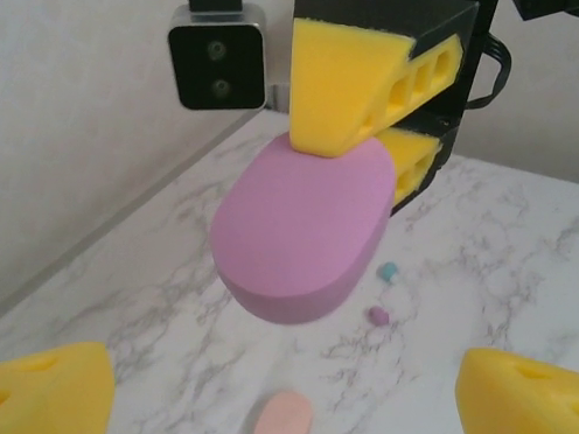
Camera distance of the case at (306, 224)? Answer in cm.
11.2cm
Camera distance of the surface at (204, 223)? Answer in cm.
60.0cm
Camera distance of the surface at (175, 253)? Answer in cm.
55.6cm
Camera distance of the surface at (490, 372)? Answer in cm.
7.2cm
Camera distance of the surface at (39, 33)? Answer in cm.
47.1cm
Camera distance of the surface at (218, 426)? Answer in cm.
38.8cm
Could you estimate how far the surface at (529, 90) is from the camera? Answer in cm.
66.1cm
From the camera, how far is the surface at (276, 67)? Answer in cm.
21.6cm
